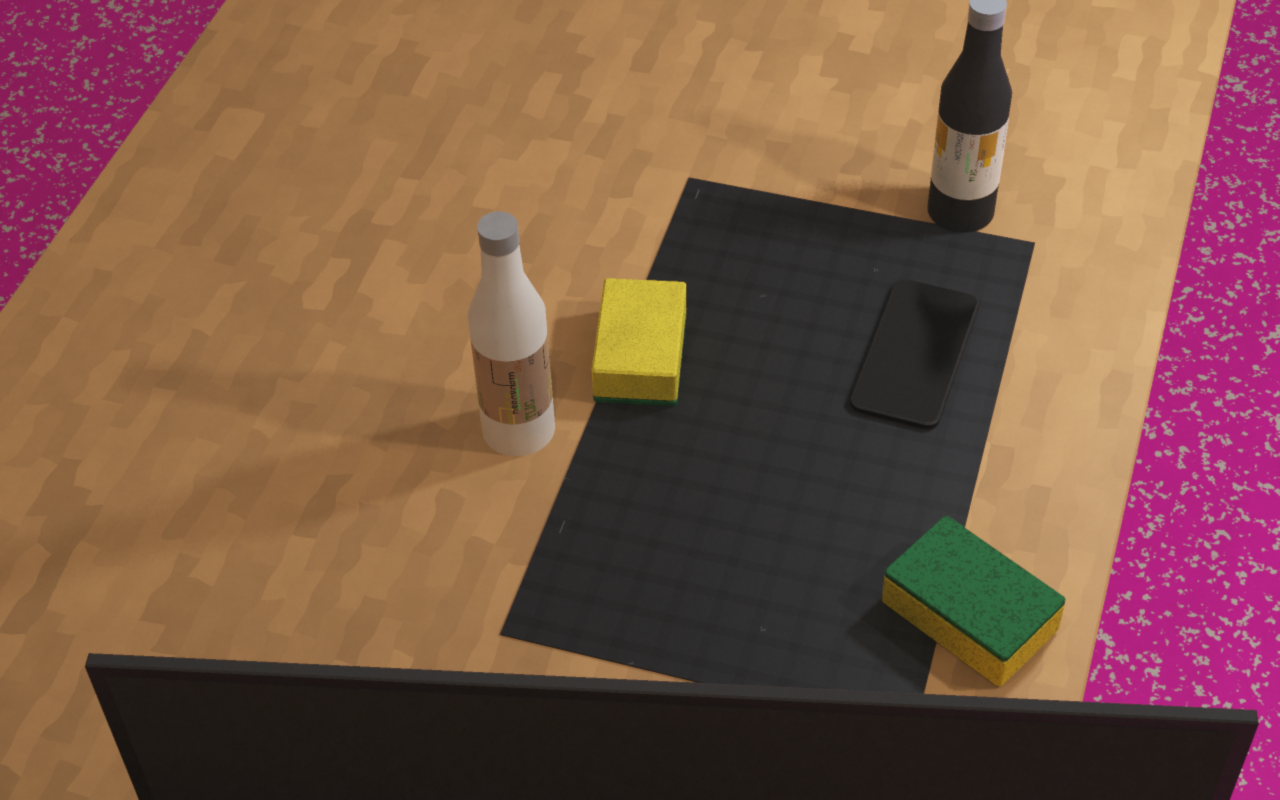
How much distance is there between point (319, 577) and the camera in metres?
1.593

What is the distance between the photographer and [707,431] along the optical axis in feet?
5.507

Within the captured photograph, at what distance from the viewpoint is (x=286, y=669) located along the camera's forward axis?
1.014m

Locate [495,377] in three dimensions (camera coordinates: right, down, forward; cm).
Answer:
(-11.2, -1.7, 159.8)

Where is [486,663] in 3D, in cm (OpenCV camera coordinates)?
(-11.5, 19.7, 153.7)

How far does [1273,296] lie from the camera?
277.3 centimetres

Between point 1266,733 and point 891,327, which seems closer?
point 891,327

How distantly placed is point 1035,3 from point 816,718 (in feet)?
3.949

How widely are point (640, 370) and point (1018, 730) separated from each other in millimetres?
719

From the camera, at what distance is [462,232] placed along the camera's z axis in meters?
1.839

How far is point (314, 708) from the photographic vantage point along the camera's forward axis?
1033 mm

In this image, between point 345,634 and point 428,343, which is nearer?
point 345,634

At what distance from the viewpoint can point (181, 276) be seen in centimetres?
181.1

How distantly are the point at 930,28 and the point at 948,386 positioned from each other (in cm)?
47.5

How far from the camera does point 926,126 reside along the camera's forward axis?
6.294ft

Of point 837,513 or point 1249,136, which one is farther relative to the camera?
point 1249,136

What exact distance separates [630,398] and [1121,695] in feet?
3.079

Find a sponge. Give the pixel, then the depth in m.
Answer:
(639,342), 1.691 m
